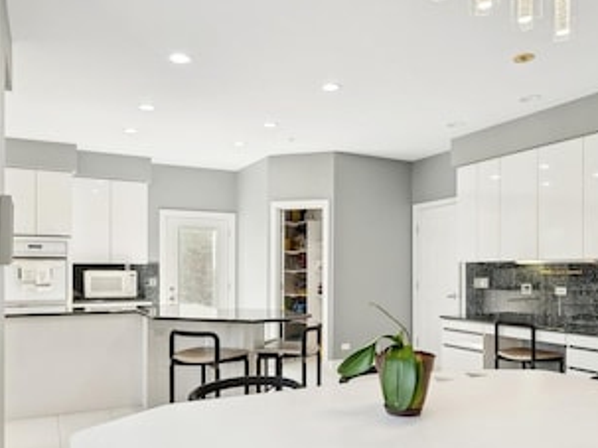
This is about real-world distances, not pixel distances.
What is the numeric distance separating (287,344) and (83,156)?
409cm

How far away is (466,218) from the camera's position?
597 centimetres

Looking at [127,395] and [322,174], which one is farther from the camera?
[322,174]

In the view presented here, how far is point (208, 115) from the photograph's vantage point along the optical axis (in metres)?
5.50

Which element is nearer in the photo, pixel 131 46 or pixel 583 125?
pixel 131 46

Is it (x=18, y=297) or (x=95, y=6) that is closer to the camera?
(x=95, y=6)

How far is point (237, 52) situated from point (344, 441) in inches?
121

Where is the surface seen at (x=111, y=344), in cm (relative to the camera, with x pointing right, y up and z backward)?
(-166, -109, -484)

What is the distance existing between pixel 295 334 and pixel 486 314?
7.54 feet

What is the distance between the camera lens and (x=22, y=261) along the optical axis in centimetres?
632

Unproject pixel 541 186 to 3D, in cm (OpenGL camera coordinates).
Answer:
(226, 33, -511)

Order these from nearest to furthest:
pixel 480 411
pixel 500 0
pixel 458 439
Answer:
pixel 458 439 < pixel 480 411 < pixel 500 0

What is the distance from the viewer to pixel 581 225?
4.72 m

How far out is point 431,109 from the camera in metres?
5.23

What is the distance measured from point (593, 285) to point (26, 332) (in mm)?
4991

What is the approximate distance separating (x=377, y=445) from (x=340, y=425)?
21 cm

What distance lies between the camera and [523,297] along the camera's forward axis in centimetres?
566

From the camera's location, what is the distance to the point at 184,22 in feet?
11.5

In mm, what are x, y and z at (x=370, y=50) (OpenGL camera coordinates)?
(488, 1155, -3852)

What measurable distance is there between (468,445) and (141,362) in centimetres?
399

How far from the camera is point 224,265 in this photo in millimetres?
8116

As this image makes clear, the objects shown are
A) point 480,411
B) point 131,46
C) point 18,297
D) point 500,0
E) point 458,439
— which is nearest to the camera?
point 458,439

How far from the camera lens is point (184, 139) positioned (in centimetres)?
650
